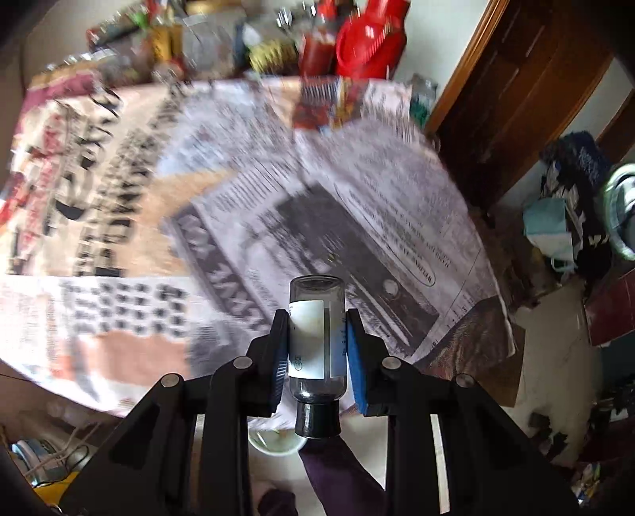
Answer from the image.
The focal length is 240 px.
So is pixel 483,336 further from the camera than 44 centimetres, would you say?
nope
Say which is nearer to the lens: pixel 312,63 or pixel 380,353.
pixel 380,353
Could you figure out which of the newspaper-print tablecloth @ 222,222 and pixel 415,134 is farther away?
pixel 415,134
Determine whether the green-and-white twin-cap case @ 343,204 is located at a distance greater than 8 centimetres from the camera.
not in frame
